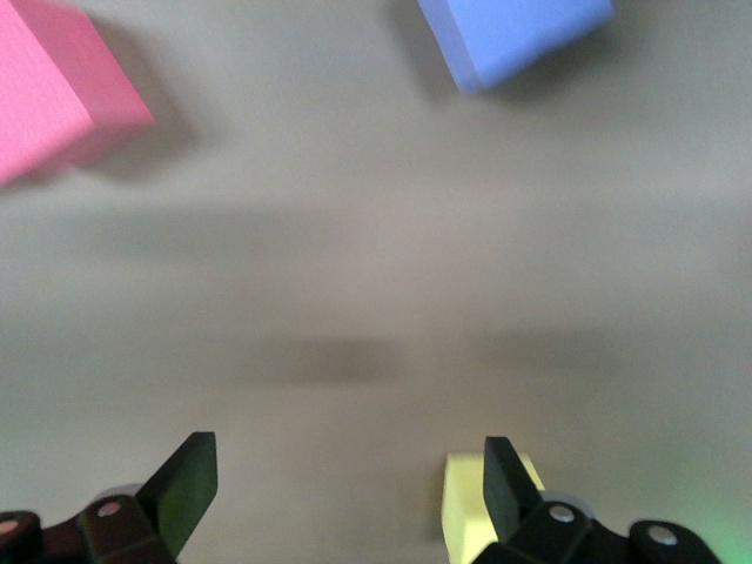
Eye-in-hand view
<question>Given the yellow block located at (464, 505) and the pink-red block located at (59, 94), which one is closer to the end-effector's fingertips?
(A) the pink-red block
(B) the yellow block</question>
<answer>(B) the yellow block</answer>
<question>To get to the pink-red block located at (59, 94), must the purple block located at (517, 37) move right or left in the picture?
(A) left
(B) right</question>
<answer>(A) left</answer>
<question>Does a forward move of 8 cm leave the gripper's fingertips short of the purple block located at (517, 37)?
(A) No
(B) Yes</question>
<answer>(A) No</answer>
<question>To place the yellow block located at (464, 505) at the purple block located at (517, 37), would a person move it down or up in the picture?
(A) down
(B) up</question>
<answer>(B) up</answer>
